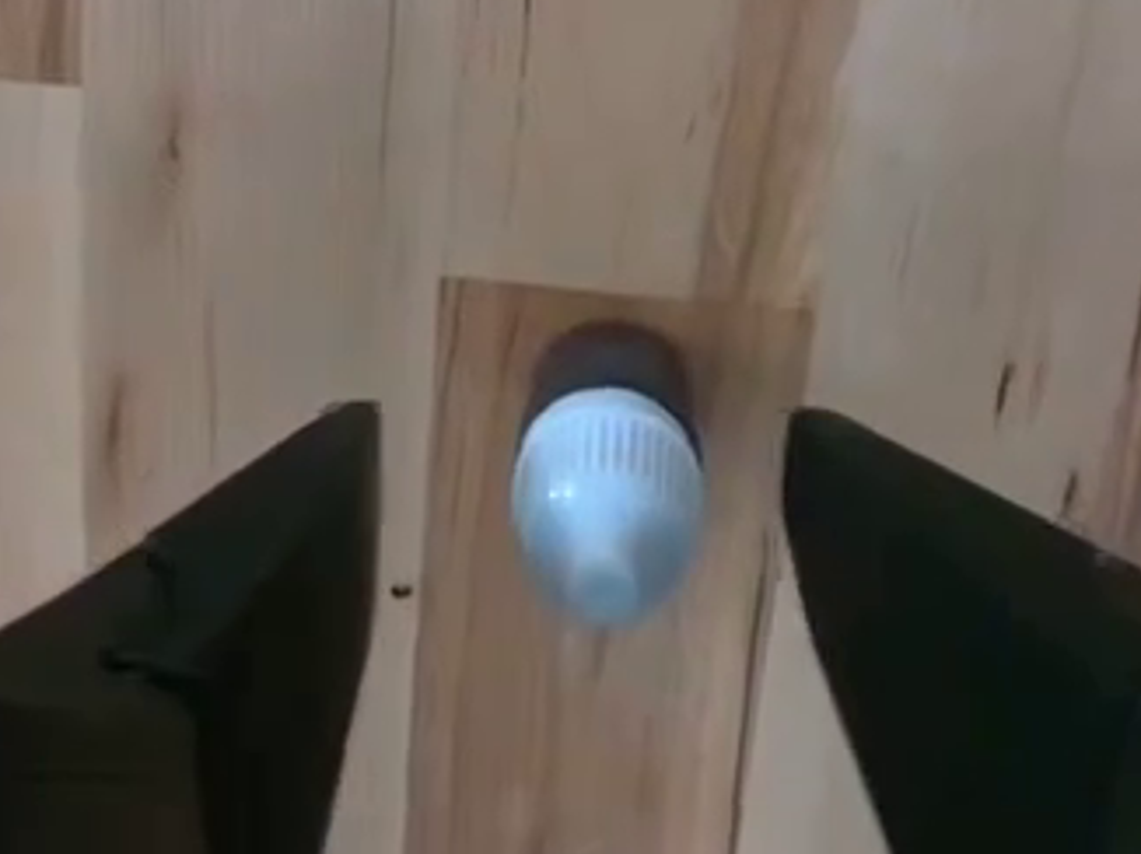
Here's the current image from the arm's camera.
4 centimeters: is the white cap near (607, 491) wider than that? no
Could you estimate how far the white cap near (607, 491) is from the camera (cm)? 10.0 centimeters
